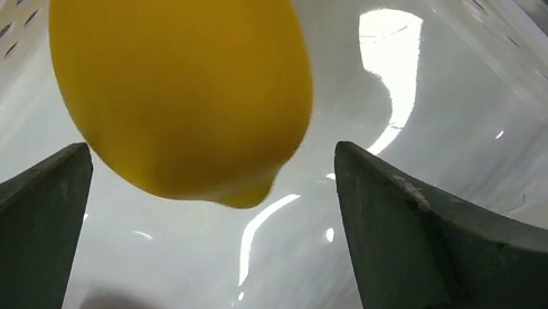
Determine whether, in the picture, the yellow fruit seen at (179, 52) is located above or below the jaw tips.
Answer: Above.
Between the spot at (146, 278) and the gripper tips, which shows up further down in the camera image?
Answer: The spot at (146, 278).
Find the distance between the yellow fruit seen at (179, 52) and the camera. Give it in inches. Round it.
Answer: 4 in.
